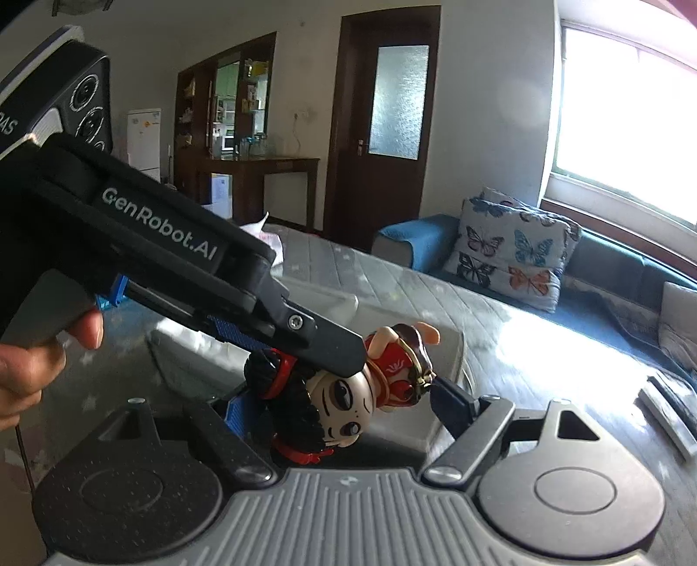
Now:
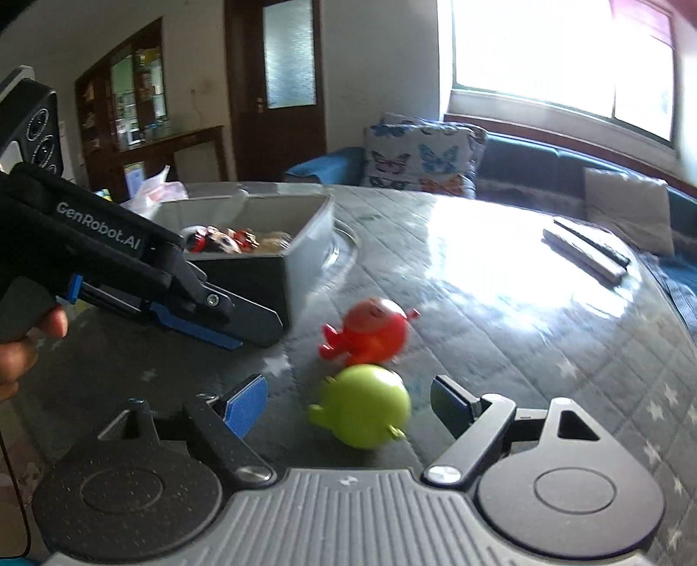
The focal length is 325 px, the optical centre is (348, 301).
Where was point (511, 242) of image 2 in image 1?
[611, 404]
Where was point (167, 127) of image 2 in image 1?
[264, 146]
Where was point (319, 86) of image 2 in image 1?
[424, 142]
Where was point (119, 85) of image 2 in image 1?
[222, 89]
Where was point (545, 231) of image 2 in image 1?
[641, 391]
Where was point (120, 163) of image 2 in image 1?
[209, 170]
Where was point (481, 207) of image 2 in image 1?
[585, 345]
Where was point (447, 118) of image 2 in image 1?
[543, 204]
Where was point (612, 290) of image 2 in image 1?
[684, 473]
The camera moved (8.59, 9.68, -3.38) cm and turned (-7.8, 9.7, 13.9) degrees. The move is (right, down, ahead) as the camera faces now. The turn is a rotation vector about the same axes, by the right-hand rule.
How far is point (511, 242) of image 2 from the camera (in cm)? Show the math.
In image 1: (611, 404)
Lens distortion: too large to triangulate
Depth ~ 43.0 cm
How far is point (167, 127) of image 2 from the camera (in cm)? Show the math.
In image 1: (264, 146)
Lens distortion: too large to triangulate
Depth ~ 225.2 cm
